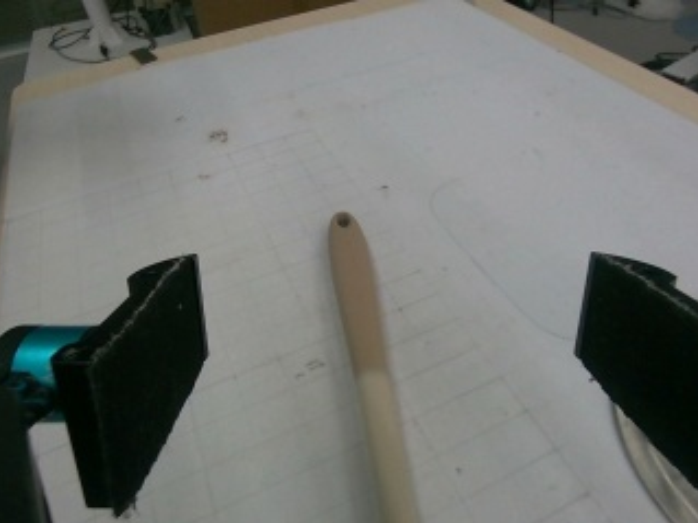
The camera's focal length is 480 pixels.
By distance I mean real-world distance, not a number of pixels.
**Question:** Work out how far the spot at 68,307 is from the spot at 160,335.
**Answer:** ~24.1 cm

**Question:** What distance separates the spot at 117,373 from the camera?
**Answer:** Approximately 6.8 cm.

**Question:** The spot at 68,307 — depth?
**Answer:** I'd say 27.9 cm.

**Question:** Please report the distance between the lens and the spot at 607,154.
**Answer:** About 34.6 cm.

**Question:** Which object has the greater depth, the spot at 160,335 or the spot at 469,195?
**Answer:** The more distant is the spot at 469,195.

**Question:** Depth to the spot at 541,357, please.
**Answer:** About 23.7 cm from the camera.

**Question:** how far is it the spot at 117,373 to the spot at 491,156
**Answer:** Close to 33.2 cm.

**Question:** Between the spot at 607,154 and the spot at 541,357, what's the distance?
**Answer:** 19.0 cm or so.

